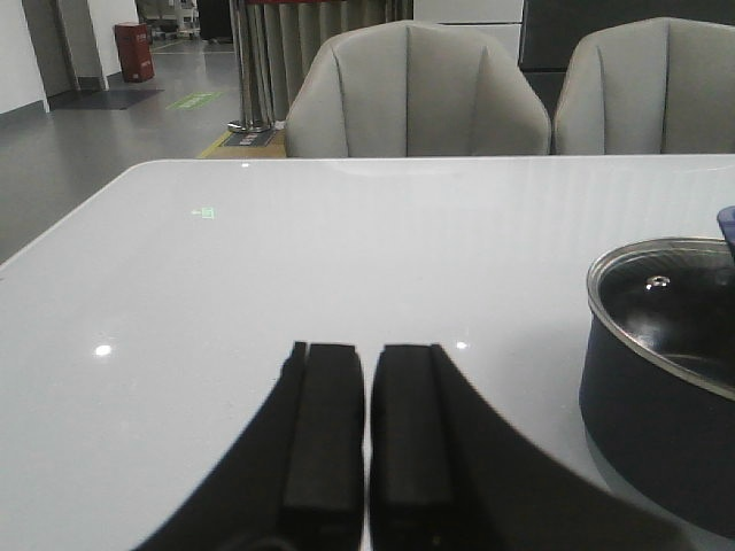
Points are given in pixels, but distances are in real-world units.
The estimated distance from the spot at (590, 342) to the spot at (448, 379) is 25.2 cm.
The range from the camera to the spot at (625, 183) is 73.9 cm.
The spot at (590, 342) lies at roughly 32.3 cm from the camera.
The spot at (138, 168) and the spot at (167, 271) sit about 32.3 cm from each other.
The vector from the spot at (670, 264) to the spot at (182, 227) has a length of 48.3 cm.
The spot at (670, 264) lies at roughly 37.8 cm from the camera.
In this image, the depth of the spot at (448, 379) is roughly 10.0 cm.
Seen from the camera, the spot at (138, 168) lies at a depth of 80.3 cm.
